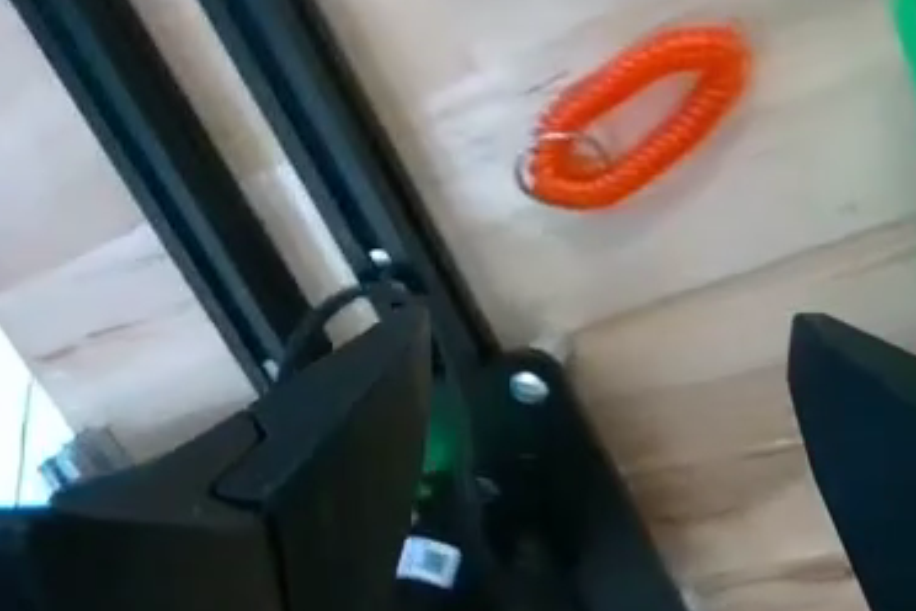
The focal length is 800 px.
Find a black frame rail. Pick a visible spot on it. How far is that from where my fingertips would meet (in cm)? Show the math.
Where the fingertips would meet: pixel (608, 360), depth ≈ 11.0 cm
Black frame rail: pixel (131, 112), depth ≈ 22.6 cm
Forward = object depth - fingertip depth = 22.6 - 11.0 = 11.6 cm
Right of the fingertips ≈ -12.5 cm
Down from the fingertips ≈ -5.0 cm
Straight-line distance = √(forward² + right² + down²) = √(11.6² + (-12.5)² + (-5.0)²) = 17.8 cm
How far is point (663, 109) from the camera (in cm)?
20.4
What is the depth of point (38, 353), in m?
0.31
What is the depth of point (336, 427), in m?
0.07
